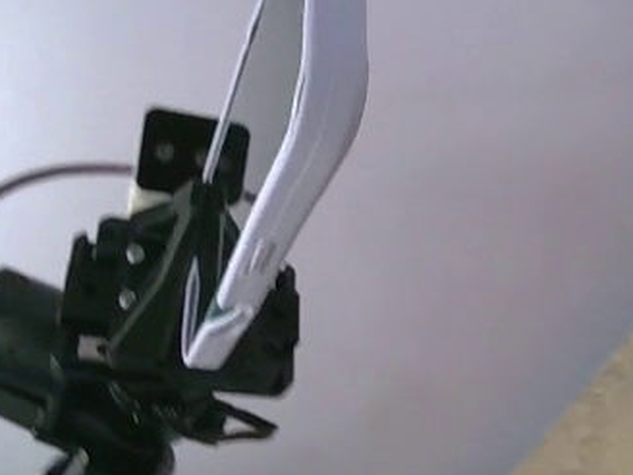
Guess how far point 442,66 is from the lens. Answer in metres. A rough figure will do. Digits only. 0.76
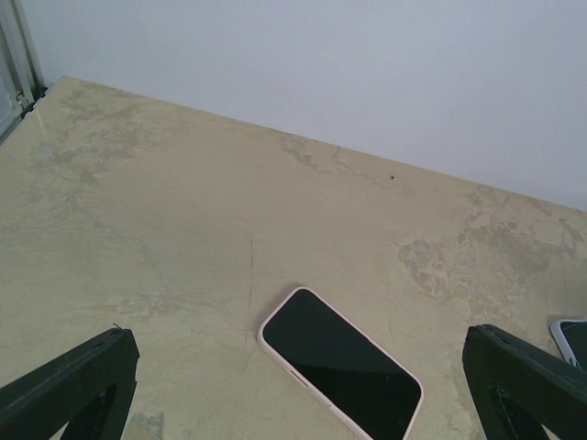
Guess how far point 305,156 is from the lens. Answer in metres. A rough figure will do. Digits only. 0.49
